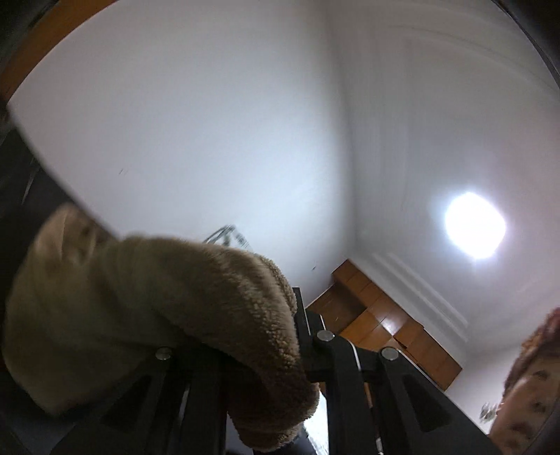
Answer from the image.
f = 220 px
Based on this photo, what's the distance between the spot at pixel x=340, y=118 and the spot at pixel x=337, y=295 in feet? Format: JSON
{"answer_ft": 11.2}
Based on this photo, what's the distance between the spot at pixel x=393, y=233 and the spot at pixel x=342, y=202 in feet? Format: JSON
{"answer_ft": 3.0}
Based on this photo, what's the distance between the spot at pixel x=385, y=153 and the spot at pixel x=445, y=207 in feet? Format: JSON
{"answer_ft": 3.0}
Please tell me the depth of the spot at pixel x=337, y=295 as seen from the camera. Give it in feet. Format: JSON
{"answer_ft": 14.1}
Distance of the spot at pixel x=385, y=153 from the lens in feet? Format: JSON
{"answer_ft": 6.8}
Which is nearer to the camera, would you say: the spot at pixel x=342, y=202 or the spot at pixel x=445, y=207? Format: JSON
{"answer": "spot at pixel x=445, y=207"}
